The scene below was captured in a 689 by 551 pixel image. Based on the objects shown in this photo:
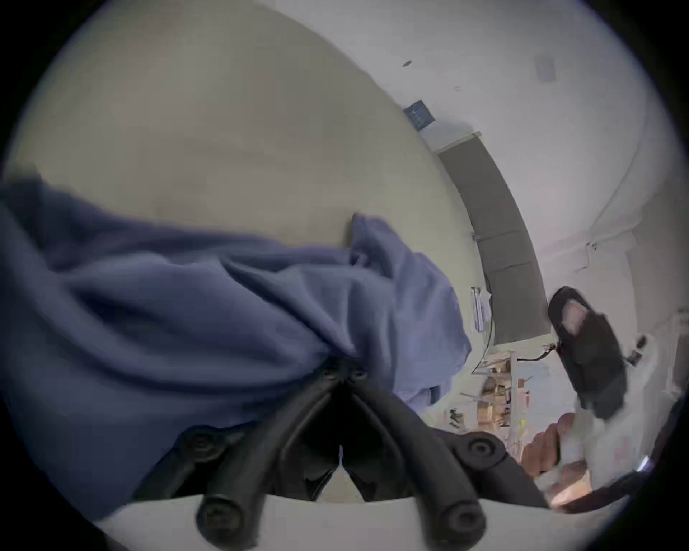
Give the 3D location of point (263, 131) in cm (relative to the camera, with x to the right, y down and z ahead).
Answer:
(-6.3, -11.2, 12.3)

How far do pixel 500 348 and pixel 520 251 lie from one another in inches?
17.43

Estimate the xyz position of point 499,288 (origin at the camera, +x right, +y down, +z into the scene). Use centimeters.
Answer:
(68.2, 5.2, 73.0)

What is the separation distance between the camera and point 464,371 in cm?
37.8

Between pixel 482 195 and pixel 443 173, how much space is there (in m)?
0.24

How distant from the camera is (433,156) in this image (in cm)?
78.0

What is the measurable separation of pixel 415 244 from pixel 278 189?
0.21 m

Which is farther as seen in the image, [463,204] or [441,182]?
[463,204]

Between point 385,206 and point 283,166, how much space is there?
5.48 inches

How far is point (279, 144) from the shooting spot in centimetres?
13.2

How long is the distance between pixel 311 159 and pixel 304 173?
21 mm

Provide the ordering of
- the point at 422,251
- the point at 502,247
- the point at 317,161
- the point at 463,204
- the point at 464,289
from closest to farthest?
the point at 317,161 → the point at 422,251 → the point at 464,289 → the point at 502,247 → the point at 463,204

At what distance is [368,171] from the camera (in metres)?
0.23

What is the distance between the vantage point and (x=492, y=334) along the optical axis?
683 mm

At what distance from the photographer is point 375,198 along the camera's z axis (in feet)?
0.73

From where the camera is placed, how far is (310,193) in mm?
148

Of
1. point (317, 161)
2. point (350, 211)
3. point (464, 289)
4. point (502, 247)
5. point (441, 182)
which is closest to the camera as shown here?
point (317, 161)

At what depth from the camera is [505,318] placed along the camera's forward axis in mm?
699

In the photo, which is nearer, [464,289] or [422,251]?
[422,251]

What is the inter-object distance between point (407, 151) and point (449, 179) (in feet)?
2.01

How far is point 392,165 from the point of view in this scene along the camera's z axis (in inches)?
11.72

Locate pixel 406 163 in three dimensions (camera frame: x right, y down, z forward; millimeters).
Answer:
(126, -232, 365)

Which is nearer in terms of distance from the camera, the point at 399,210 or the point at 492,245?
the point at 399,210
